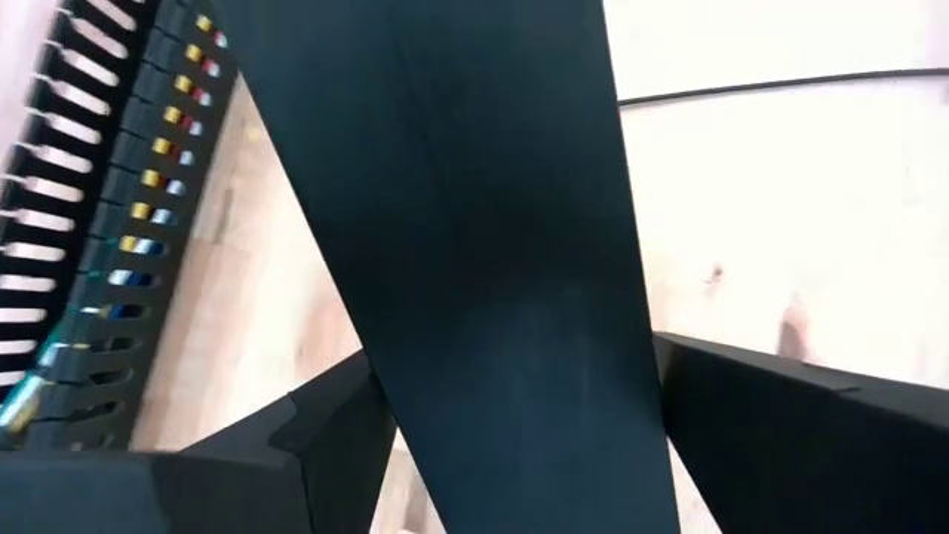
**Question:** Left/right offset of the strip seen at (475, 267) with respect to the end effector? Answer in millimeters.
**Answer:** 11 millimeters to the left

